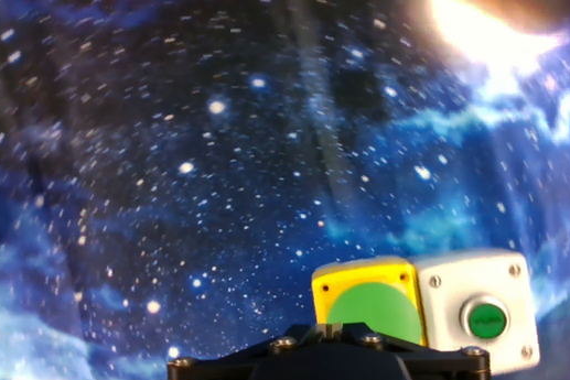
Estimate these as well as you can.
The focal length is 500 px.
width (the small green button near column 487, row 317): 2.4 cm
